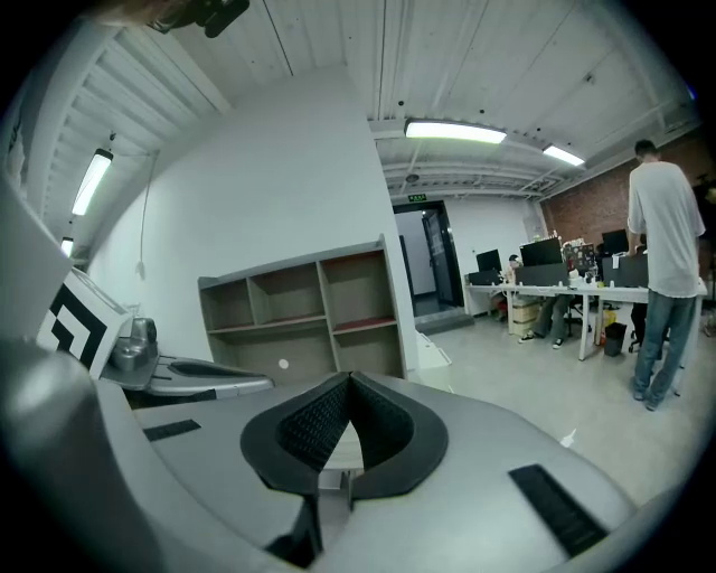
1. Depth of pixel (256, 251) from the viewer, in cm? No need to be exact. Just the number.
74
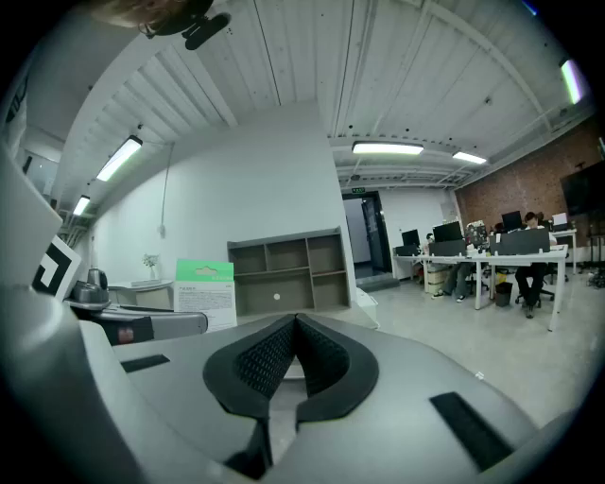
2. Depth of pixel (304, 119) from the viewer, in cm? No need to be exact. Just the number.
120
